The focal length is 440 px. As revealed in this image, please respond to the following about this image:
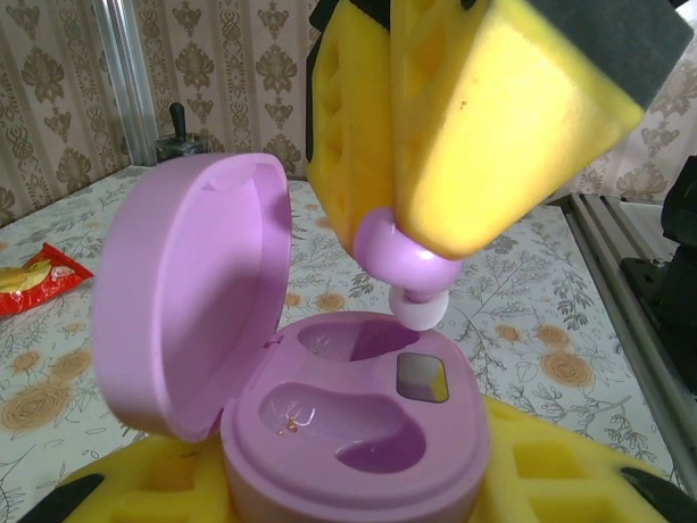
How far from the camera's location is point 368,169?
9.1 centimetres

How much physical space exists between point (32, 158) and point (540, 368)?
67.8cm

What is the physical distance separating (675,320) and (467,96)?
429 millimetres

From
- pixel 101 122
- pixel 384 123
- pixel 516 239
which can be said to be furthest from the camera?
pixel 101 122

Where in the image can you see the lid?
(195, 288)

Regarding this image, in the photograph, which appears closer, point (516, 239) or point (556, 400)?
point (556, 400)

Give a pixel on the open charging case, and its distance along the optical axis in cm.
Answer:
[359, 424], 6.9 cm

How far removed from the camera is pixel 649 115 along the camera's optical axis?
600 mm

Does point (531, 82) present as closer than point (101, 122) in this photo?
Yes

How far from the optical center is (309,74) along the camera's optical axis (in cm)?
12.2

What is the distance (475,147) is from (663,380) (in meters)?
0.373

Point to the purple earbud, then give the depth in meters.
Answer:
(407, 265), 0.076 meters

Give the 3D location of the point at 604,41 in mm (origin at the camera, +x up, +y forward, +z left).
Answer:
(34, 68, -40)

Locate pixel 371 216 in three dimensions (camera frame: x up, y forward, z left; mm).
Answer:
(8, 80, -4)

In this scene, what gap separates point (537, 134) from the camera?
0.220ft

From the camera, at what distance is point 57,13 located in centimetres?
61.3

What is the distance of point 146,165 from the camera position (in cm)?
79.7

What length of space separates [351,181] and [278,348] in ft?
0.120

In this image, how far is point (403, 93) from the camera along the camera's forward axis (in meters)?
0.077

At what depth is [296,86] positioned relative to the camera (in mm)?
694
